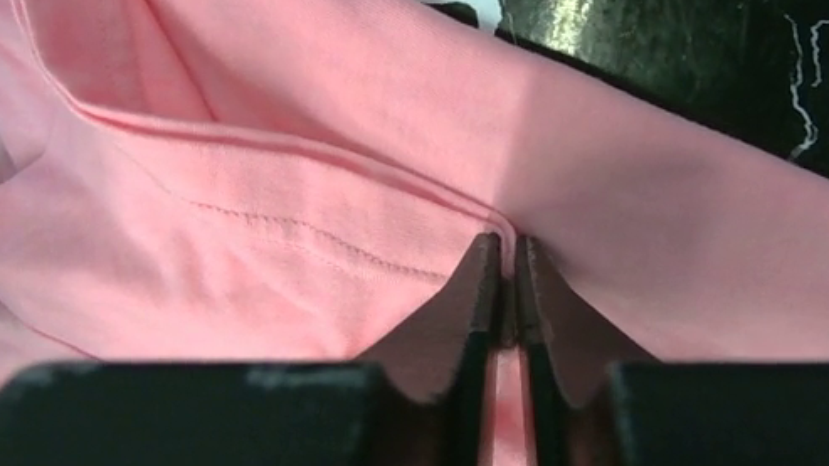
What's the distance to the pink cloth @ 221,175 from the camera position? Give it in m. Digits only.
0.167
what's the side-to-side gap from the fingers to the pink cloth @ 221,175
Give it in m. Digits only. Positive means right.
-0.073
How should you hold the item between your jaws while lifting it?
Grip it firmly and lift slowly.
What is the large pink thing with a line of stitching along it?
It is a piece of fabric, possibly a garment.
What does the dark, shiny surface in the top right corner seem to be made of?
It looks like a hard, glossy material, though exactly which one isn't clear.
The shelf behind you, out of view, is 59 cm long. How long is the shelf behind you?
The shelf behind you is 59 cm long.
